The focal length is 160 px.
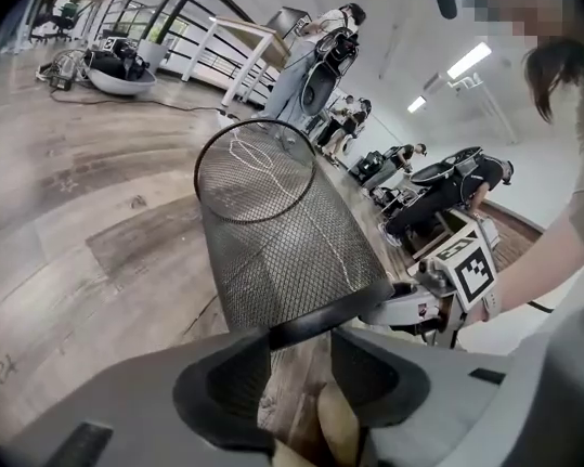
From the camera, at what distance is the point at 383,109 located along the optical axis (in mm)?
4271

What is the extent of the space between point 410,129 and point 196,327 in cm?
684.0

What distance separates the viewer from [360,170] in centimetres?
512.5

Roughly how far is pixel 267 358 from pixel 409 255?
262.5 centimetres

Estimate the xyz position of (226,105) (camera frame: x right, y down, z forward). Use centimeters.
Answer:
(-60.2, -117.3, 124.9)

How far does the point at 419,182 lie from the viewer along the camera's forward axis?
1.32m

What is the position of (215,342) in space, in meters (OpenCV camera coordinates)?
(-0.042, 0.059, 0.074)

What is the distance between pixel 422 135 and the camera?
4173 mm

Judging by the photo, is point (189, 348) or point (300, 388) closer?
point (189, 348)

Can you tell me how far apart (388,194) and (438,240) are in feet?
6.19

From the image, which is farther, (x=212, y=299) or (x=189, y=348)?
(x=212, y=299)

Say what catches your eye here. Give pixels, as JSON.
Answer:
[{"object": "wastebasket", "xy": [277, 249]}]

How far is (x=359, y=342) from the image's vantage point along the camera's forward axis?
0.253 ft

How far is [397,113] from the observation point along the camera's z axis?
4.15 m

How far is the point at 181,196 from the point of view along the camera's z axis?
320 millimetres

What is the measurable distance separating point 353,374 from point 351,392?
1.4 centimetres

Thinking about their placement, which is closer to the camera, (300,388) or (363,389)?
(363,389)

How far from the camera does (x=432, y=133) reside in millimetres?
3893
